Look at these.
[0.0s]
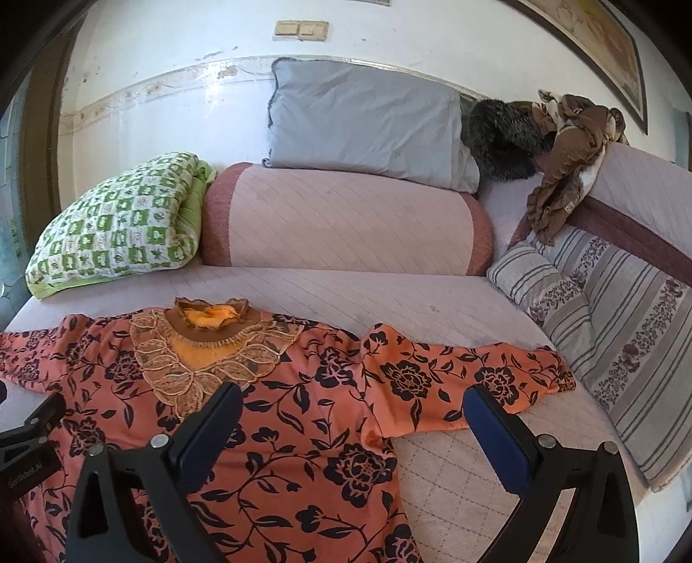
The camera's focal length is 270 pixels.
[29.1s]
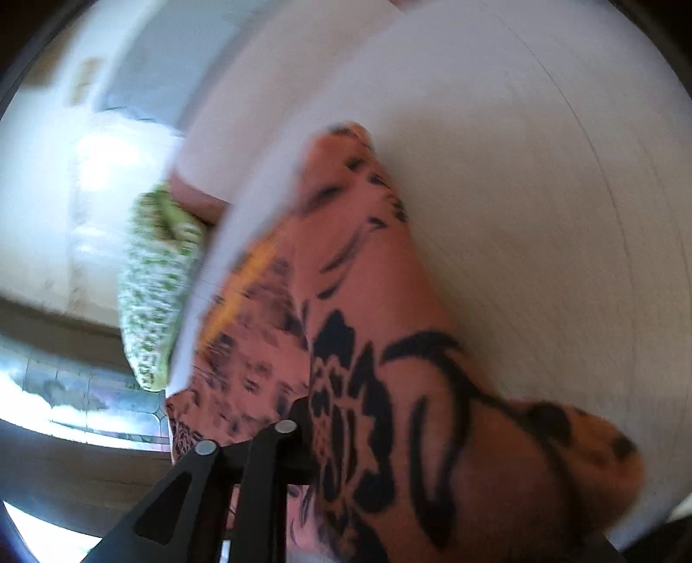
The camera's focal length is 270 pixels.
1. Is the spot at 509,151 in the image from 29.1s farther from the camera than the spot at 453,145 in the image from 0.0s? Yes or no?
no
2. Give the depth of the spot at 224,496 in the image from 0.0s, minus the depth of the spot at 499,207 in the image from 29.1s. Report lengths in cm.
6.0 centimeters
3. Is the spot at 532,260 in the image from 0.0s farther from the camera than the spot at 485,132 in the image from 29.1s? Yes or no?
yes
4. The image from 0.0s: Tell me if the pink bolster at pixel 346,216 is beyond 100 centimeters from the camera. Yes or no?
no
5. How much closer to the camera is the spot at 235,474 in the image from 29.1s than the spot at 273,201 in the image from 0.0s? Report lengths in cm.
50.5 centimeters
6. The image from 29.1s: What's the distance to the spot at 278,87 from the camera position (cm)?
39.8 centimeters
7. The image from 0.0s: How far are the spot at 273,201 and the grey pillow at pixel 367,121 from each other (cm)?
34.9 centimeters
